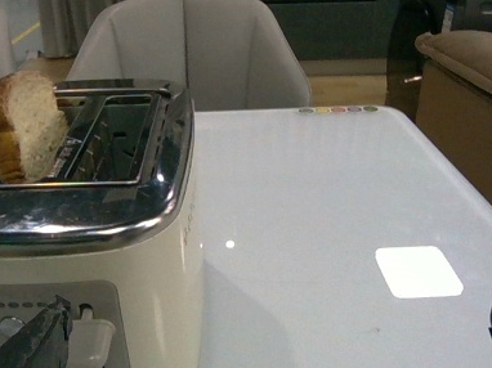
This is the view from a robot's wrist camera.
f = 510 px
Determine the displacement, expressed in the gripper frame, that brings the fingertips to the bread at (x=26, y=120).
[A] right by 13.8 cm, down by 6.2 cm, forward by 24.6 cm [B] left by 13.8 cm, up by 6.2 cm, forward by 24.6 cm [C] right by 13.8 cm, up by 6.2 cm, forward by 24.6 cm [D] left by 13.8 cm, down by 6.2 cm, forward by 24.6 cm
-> D
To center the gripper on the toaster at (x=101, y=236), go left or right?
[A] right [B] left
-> B
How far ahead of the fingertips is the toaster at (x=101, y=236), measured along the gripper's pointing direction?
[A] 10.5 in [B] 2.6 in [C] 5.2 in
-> C
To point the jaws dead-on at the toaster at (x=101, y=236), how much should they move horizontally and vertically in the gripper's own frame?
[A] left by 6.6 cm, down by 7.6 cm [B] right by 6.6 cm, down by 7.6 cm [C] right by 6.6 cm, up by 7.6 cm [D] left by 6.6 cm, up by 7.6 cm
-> A
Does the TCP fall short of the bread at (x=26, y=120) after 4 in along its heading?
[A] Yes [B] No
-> A
